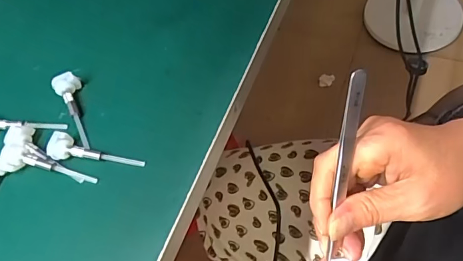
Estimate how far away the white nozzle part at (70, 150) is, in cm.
28.5
